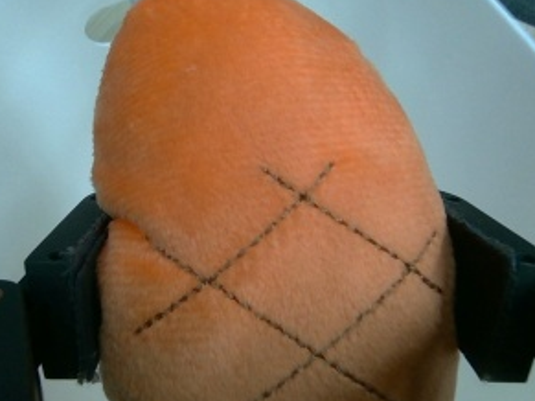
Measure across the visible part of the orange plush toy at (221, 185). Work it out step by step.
Physical size ~ 6.0 cm
Endpoints: (96, 185), (434, 185)
Size in the image = 434 - 96 = 338 px
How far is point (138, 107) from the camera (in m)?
0.065
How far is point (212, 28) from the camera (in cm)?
6.4
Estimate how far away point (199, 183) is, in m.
0.061
